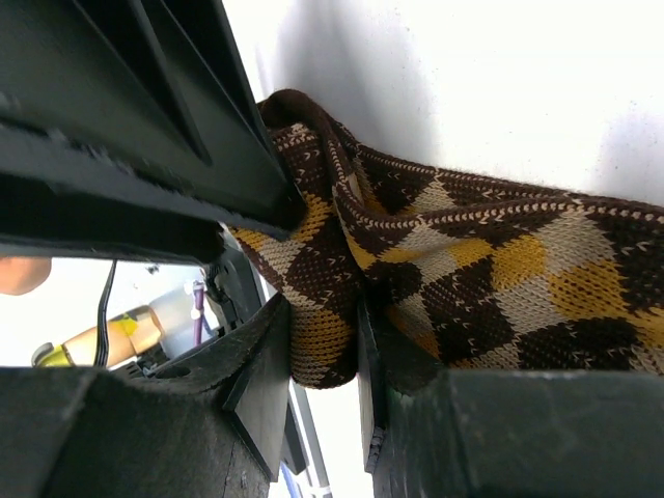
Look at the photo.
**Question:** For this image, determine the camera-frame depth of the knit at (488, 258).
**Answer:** Roughly 9.8 cm.

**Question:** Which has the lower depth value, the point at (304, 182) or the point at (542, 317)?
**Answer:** The point at (542, 317).

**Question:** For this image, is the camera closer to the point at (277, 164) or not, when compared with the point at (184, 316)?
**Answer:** Yes.

